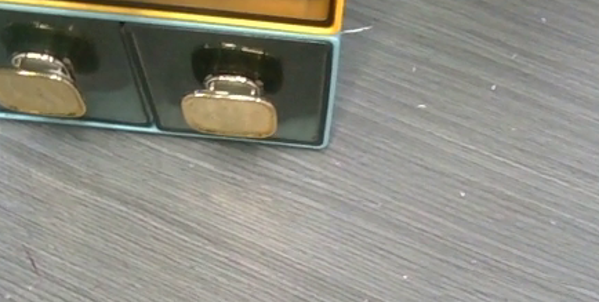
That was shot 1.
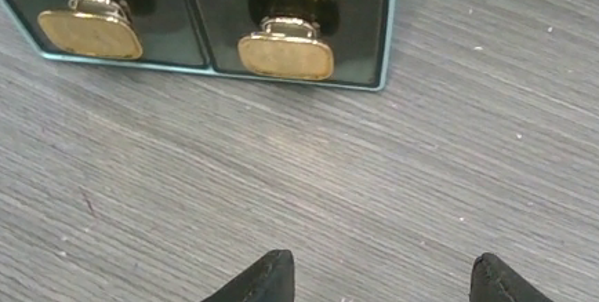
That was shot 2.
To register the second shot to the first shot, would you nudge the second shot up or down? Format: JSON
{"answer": "down"}
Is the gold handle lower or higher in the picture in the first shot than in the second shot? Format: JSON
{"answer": "lower"}
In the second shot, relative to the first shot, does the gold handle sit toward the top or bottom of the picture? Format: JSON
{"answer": "top"}
